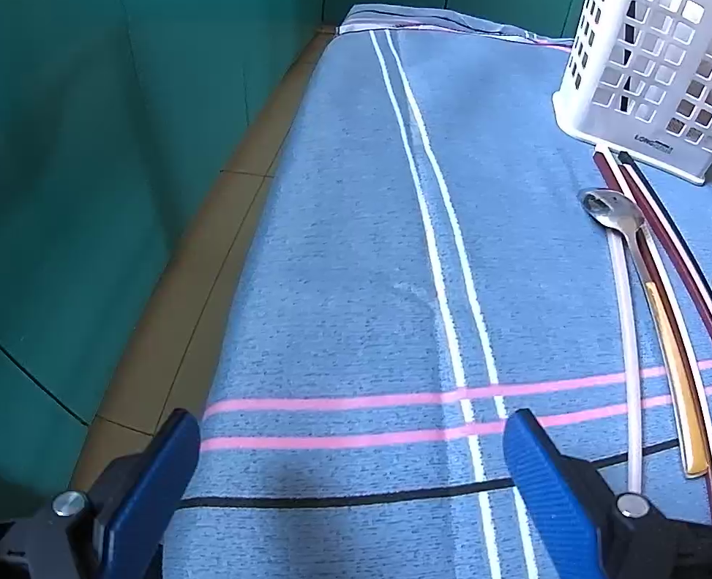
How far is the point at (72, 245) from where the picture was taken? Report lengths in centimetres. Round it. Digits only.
45
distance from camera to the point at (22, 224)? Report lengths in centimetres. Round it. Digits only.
36
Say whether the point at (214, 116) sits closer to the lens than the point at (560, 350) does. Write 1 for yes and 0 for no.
0
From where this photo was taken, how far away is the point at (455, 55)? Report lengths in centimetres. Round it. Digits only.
32
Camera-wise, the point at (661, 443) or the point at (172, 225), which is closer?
point at (661, 443)
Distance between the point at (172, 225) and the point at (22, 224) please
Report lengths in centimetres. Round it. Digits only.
36
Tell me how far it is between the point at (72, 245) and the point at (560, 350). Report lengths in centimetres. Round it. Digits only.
51
